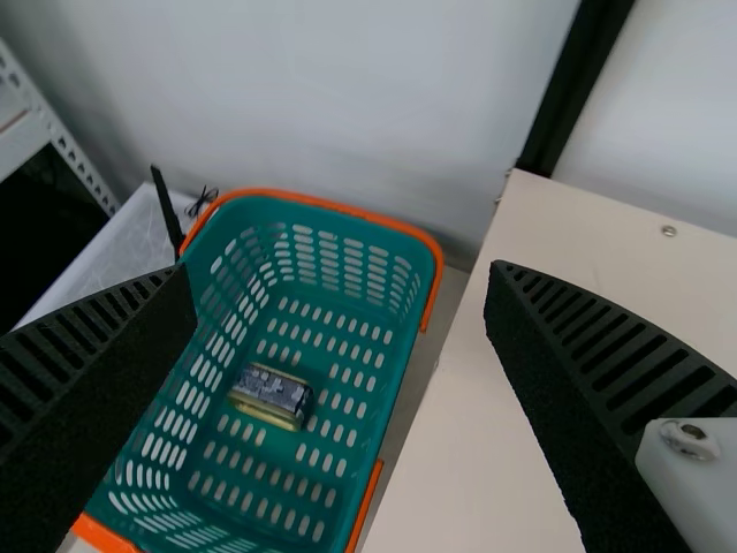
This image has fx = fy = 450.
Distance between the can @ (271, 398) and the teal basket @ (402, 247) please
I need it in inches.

It comes to 9.5 inches.

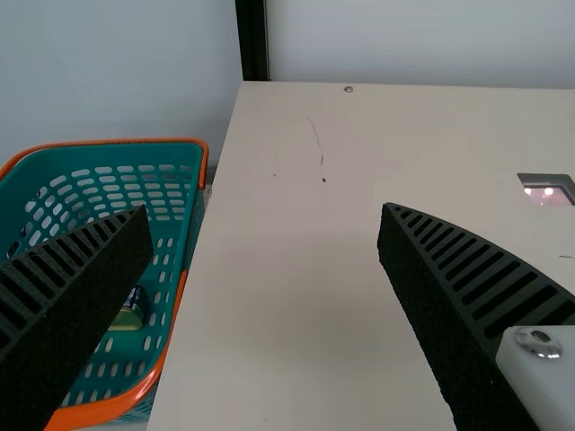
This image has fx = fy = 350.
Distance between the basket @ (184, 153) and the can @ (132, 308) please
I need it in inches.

It comes to 9.3 inches.

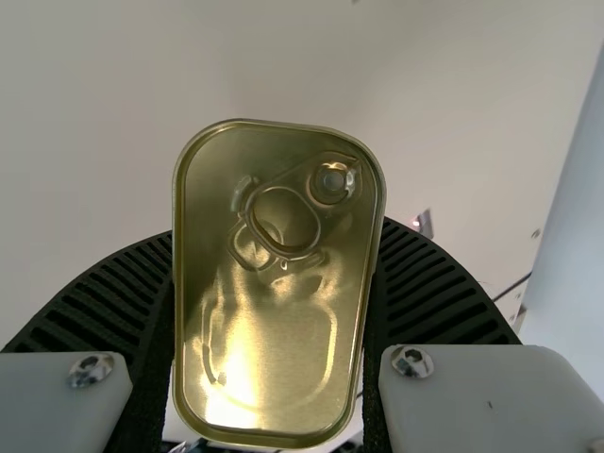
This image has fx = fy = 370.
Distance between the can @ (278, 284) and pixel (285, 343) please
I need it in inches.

It comes to 0.7 inches.

